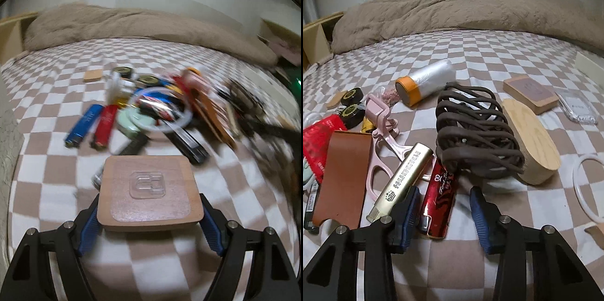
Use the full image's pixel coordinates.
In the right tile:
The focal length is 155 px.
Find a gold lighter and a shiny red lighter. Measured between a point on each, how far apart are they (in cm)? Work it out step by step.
Gold lighter: at (403, 176), depth ≈ 12.2 cm
Shiny red lighter: at (440, 199), depth ≈ 10.8 cm
Gap in the image plane ≈ 3.3 cm
Depth gap = 12.2 - 10.8 = 1.4 cm
Distance = √(gap in the image plane² + depth gap²) = √(3.3² + 1.4²) = 3.6 cm
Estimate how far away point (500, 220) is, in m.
0.074
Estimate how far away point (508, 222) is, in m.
0.072
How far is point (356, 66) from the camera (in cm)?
40.1
